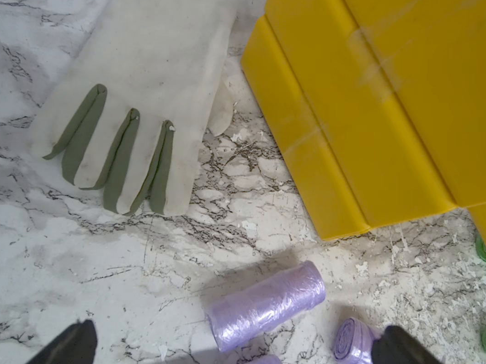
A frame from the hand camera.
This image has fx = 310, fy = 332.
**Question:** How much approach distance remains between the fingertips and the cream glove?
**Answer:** Approximately 25.3 cm.

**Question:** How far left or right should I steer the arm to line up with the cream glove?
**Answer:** Something like 8.2 cm left.

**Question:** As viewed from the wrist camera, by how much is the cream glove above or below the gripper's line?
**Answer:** Estimate: 2.3 cm up.

